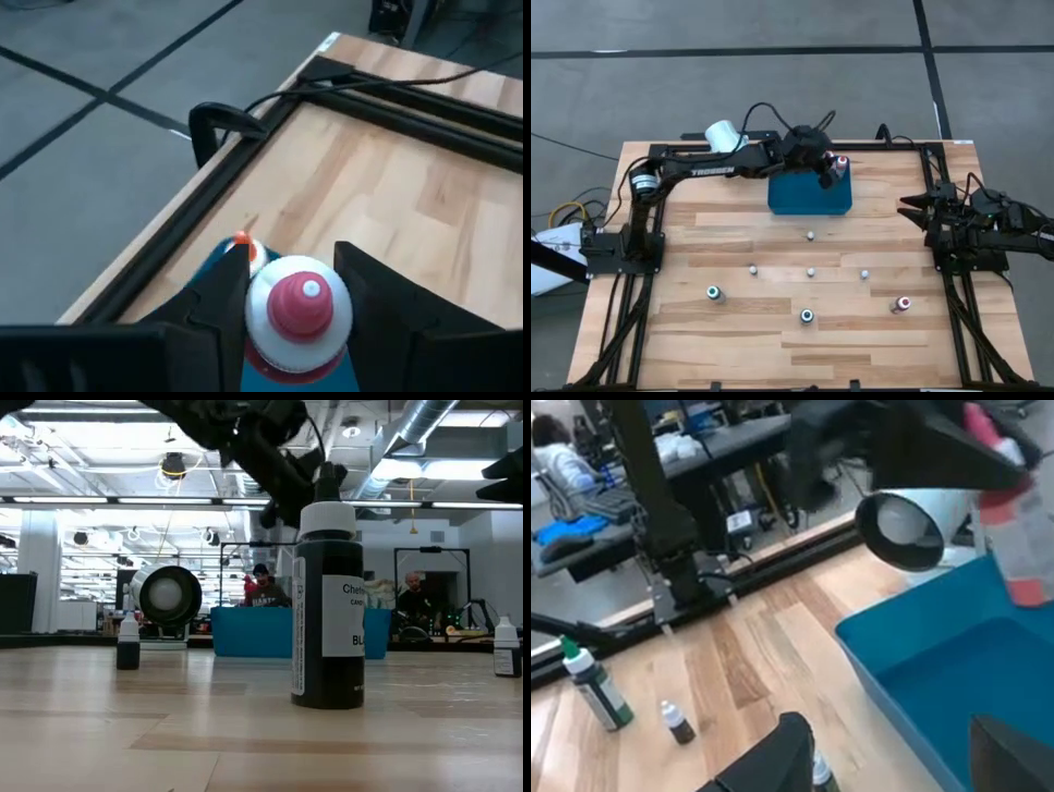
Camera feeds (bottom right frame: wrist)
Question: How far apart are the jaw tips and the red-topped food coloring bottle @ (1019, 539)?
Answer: 21.7 centimetres.

